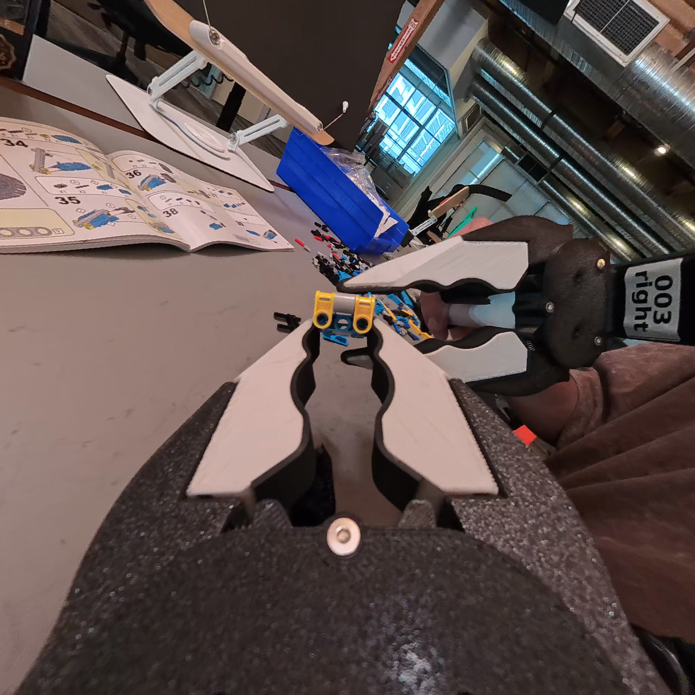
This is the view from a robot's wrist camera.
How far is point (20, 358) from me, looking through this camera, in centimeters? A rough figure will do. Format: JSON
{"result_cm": 14}
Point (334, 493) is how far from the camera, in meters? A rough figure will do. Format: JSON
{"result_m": 0.20}
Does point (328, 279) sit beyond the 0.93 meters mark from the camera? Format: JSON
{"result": false}
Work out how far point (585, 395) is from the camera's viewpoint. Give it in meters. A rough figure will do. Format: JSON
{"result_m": 0.31}
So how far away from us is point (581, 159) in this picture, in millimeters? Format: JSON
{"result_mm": 4186}
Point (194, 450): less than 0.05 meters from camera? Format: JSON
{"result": false}
